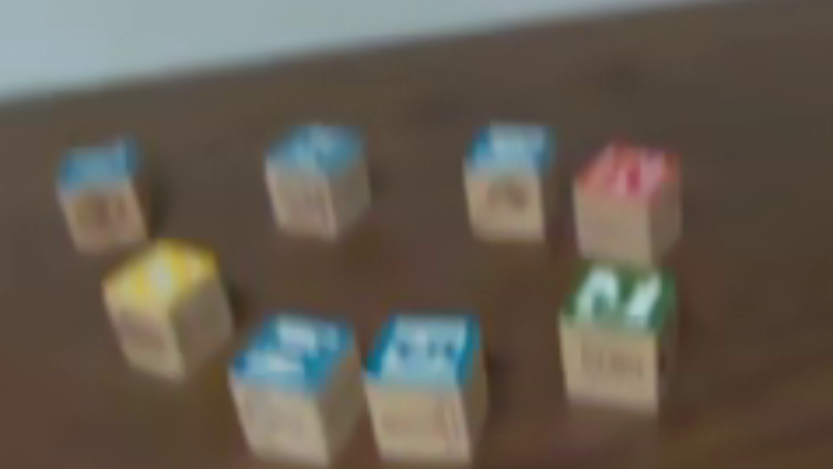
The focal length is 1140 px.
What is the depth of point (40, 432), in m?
0.376
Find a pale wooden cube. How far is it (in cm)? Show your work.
Position in the image: (628, 180)
Edges: (575, 204), (677, 204)
Span in pixels = 677 - 575 = 102 px
Physical span: about 3.6 cm
Depth = focal length * physical span / span in pixels = 1140 * 3.6 / 102 = 40.2 cm
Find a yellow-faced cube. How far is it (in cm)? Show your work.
Position in the image: (162, 288)
Edges: (147, 246), (191, 367)
Span in pixels = sqrt((191 - 147)^2 + (367 - 246)^2) = 129 px
Physical span: about 4.7 cm
Depth = focal length * physical span / span in pixels = 1140 * 4.7 / 129 = 41.5 cm
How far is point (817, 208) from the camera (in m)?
0.435
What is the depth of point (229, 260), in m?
0.451
